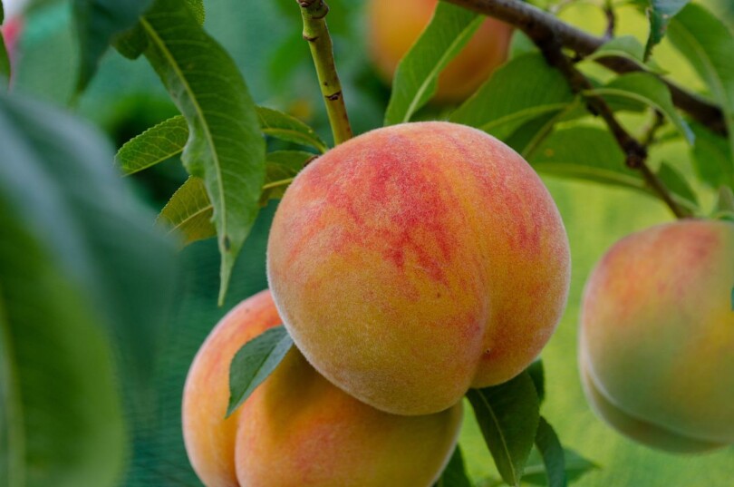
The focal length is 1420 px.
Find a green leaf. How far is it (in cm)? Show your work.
Pixel: (178, 136)
Edges: (119, 150), (313, 129)
Span in pixels = √((313 - 119)² + (150 - 129)²) = 195 px
Real span ≈ 5.4 cm
Depth = focal length · real span / span in pixels = 1420 · 5.4 / 195 = 39.3 cm
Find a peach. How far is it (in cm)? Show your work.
Pixel: (420, 266)
Edges: (270, 277), (566, 252)
Span in pixels = √((566 - 270)² + (277 - 252)²) = 297 px
Real span ≈ 7.4 cm
Depth = focal length · real span / span in pixels = 1420 · 7.4 / 297 = 35.4 cm
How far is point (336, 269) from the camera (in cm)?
34.5
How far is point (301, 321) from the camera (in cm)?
35.5
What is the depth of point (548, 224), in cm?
36.0
